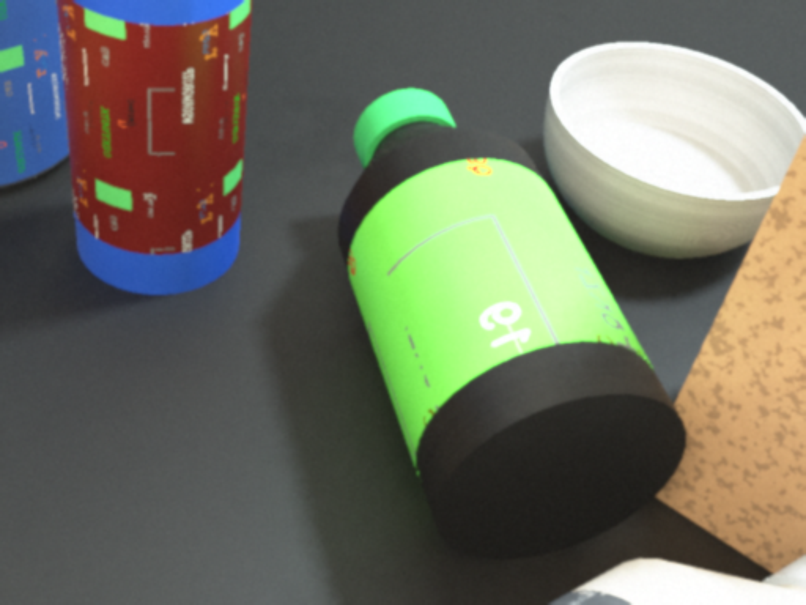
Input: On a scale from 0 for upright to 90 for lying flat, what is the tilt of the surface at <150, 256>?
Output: Around 1 deg.
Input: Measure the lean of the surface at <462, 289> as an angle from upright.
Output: Around 58 deg.
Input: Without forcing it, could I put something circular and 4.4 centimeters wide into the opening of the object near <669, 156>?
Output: Yes.
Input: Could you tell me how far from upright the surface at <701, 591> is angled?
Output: Around 68 deg.
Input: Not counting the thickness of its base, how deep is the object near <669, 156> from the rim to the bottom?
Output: Around 2.7 centimeters.
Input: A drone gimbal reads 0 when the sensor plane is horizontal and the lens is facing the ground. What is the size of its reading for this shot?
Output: Around 47 deg.
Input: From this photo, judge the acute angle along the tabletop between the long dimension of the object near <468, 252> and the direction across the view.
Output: Around 74 deg.
